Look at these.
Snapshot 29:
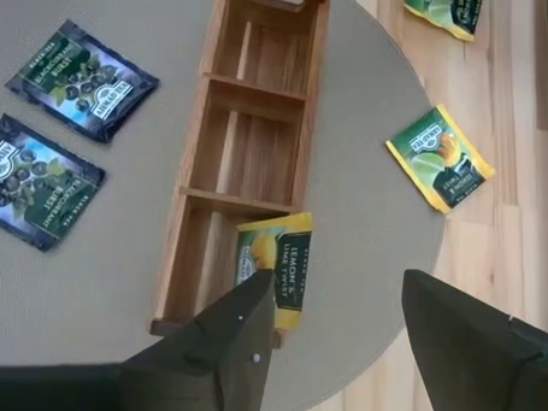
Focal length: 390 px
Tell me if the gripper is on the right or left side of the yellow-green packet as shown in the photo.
left

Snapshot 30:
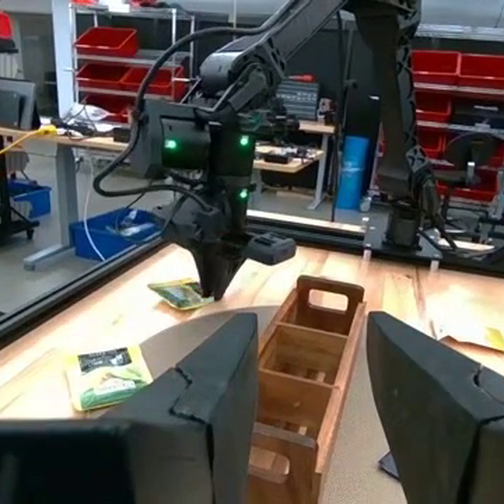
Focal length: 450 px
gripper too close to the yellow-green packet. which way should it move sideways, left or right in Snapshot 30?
right

